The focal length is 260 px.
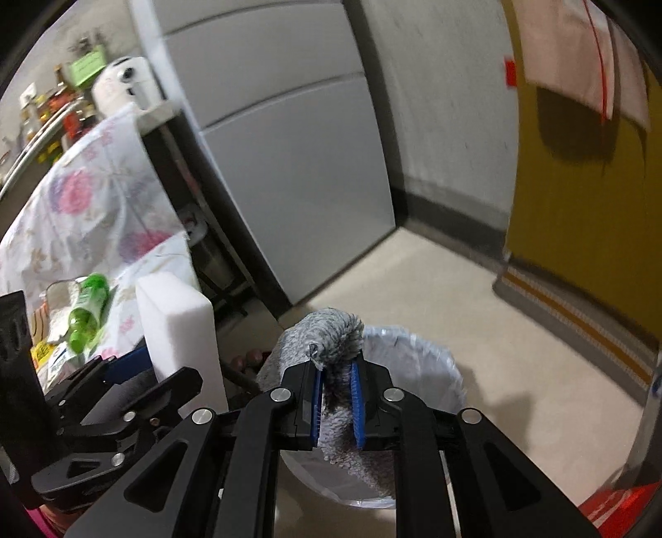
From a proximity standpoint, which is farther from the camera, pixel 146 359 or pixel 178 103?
pixel 178 103

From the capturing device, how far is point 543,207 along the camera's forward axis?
457 mm

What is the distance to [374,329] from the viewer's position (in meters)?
0.393

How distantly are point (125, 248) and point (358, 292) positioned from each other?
689 millimetres

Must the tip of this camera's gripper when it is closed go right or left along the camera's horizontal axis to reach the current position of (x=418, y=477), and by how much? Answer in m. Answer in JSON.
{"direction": "right", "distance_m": 0.019}

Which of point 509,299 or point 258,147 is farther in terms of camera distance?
point 509,299

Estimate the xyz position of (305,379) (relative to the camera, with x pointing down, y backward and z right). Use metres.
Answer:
(0.035, -0.088, -0.010)

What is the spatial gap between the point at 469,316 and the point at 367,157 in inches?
22.41

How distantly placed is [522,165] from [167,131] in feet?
2.921

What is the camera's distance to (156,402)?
0.095m

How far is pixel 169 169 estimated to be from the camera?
1.752 ft

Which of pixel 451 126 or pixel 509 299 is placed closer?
pixel 451 126

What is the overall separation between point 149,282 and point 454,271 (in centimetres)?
83.0

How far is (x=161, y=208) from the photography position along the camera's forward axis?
0.451 meters

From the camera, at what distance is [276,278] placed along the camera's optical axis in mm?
736

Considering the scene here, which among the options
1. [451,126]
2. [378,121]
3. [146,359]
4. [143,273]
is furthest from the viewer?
[378,121]

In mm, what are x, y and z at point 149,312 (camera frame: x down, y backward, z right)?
(18, -121, -108)

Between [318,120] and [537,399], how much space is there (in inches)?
35.81

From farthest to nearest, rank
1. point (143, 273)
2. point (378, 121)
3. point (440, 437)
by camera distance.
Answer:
1. point (378, 121)
2. point (143, 273)
3. point (440, 437)

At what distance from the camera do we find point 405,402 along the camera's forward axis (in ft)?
0.244

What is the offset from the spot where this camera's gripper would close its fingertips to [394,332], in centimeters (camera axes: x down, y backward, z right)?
(4.1, -25.1, 9.4)

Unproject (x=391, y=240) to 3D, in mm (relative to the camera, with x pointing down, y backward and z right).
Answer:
(-162, -954, 223)

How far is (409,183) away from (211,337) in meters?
0.927

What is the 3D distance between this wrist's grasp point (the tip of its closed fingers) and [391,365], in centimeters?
34.2

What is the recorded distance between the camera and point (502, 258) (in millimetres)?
726

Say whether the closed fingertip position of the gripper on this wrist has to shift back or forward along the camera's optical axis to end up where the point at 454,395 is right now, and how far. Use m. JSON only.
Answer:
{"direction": "forward", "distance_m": 0.177}

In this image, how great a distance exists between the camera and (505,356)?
0.541 metres
